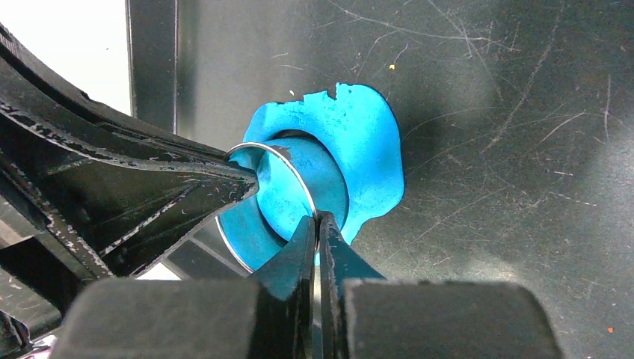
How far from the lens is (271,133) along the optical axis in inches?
7.25

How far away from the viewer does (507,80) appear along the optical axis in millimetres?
118

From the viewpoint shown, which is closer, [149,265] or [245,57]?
[149,265]

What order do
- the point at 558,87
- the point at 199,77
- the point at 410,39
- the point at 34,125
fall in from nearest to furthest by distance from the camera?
the point at 34,125 < the point at 558,87 < the point at 410,39 < the point at 199,77

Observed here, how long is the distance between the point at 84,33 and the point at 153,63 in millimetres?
121

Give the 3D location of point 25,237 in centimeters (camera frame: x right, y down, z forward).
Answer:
(-9.0, 1.8, 9.7)

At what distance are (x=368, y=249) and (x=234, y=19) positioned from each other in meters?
0.148

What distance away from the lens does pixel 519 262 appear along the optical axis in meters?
0.131

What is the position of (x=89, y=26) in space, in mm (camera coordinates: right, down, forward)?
(-193, -128, 267)

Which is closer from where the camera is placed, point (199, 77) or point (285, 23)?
point (285, 23)

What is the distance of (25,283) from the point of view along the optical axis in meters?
0.104

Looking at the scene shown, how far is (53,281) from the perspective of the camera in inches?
4.44

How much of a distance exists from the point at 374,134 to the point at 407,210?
1.56 inches

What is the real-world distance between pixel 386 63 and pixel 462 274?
10.1cm

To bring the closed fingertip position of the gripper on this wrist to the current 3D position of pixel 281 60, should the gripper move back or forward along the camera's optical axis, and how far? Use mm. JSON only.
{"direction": "forward", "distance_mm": 21}

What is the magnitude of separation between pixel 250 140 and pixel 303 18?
75 mm

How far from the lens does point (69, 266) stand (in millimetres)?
116

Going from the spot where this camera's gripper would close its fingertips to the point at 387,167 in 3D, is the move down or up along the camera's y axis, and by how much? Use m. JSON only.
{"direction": "up", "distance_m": 0.024}

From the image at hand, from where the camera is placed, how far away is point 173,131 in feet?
0.775

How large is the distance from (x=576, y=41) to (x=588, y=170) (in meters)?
0.044

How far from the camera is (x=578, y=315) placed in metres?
0.123

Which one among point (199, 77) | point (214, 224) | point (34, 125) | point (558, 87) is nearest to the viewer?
point (34, 125)

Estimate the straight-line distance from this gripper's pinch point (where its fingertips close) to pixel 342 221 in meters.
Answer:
0.024

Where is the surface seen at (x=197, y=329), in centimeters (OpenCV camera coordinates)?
(-1.2, 1.4, 3.0)

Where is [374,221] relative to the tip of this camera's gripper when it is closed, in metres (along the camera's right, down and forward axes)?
(0.029, 0.003, 0.015)

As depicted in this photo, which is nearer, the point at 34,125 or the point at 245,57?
the point at 34,125

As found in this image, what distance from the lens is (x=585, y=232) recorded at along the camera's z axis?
0.380 feet
